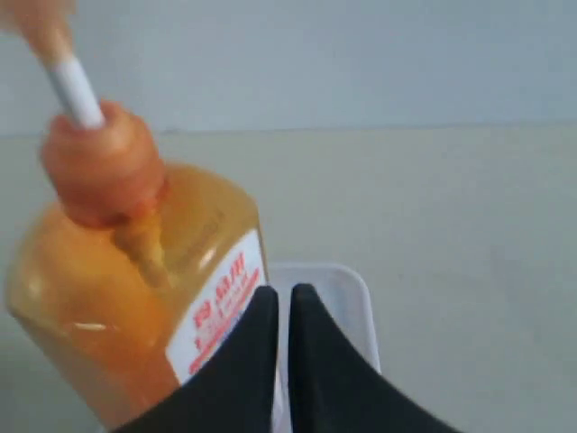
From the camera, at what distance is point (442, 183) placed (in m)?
0.510

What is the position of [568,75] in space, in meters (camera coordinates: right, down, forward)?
(0.330, -0.145, 0.526)

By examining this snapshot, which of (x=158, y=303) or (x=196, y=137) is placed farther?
(x=196, y=137)

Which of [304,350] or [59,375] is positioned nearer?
[304,350]

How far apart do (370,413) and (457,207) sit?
44.7cm

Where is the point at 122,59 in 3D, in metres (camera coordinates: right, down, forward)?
(-0.194, -0.163, 0.526)

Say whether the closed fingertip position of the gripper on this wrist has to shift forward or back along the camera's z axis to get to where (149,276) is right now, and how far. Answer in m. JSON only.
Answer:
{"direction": "forward", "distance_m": 0.031}

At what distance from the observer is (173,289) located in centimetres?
15.1

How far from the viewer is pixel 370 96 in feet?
1.805

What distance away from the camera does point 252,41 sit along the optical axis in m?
0.506

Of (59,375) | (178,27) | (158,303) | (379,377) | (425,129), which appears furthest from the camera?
(425,129)

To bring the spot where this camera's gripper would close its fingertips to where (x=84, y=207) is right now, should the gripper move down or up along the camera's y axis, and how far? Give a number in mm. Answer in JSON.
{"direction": "up", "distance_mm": 29}

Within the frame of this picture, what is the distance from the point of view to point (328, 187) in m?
0.513

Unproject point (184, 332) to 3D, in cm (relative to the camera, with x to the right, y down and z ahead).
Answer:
(-3.6, 4.6, 15.4)

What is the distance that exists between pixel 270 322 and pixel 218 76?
48.0 cm

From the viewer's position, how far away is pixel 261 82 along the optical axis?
540 mm

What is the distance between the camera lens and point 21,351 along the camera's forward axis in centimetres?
36.9

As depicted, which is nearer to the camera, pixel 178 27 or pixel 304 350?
pixel 304 350

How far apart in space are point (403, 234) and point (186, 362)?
331mm

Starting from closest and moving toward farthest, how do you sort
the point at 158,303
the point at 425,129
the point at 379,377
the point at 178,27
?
the point at 379,377 → the point at 158,303 → the point at 178,27 → the point at 425,129

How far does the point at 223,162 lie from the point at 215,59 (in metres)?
0.123

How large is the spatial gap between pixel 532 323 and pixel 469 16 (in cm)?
32.0

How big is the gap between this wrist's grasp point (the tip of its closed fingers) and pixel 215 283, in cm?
4.5

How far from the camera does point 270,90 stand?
54.7 cm

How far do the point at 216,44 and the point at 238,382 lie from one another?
0.488m

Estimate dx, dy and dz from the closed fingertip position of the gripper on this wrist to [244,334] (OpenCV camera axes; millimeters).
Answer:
(-8, -4, -30)

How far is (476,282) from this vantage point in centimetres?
40.4
